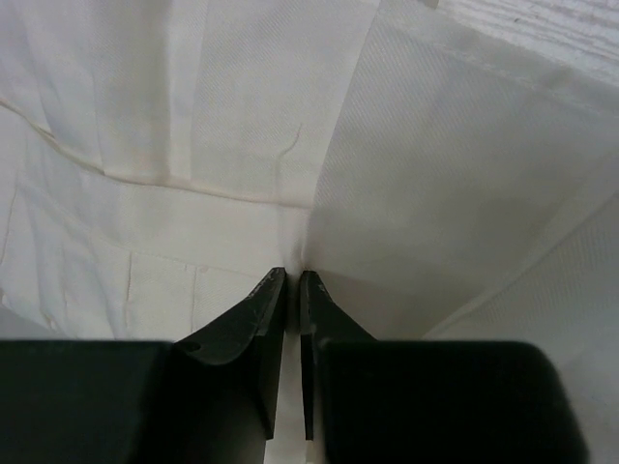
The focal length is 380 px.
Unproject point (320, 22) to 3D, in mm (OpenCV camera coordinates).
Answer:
(4, -76, 133)

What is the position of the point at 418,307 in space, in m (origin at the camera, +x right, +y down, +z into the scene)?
(0.043, 0.028, 0.149)

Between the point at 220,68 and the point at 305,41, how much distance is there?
0.124 ft

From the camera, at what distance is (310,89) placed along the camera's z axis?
0.141 meters

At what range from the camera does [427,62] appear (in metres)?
0.119

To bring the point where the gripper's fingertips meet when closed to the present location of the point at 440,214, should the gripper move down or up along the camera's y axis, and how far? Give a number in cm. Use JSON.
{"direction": "up", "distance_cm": 2.4}

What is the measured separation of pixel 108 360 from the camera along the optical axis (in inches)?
1.28

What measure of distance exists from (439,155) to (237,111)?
3.20 inches

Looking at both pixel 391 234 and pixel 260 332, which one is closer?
pixel 260 332

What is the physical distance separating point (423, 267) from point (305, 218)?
0.050 meters

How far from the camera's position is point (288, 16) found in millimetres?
137

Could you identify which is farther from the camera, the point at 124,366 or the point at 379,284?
the point at 379,284

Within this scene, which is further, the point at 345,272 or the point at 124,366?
the point at 345,272

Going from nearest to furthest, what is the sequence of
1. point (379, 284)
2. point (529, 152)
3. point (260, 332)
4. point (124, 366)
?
point (124, 366) → point (260, 332) → point (529, 152) → point (379, 284)

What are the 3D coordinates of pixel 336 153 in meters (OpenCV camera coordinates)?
(0.010, -0.031, 0.140)

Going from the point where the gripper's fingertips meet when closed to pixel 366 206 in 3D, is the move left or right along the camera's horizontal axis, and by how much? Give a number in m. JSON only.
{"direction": "right", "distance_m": 0.027}

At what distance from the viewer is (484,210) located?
0.415ft

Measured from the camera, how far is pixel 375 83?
12.7cm

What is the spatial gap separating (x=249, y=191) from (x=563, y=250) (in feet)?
0.394

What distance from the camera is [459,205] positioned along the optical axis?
0.419 feet

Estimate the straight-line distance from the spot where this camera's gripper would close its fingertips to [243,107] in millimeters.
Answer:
71

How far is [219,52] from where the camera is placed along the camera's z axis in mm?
150

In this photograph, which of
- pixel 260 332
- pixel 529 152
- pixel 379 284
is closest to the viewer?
pixel 260 332

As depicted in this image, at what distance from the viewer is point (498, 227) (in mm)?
127

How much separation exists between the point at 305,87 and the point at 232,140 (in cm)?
3.8

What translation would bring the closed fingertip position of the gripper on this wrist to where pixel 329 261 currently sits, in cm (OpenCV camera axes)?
(1.4, -0.7, 0.3)

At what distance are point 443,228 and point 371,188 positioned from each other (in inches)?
1.13
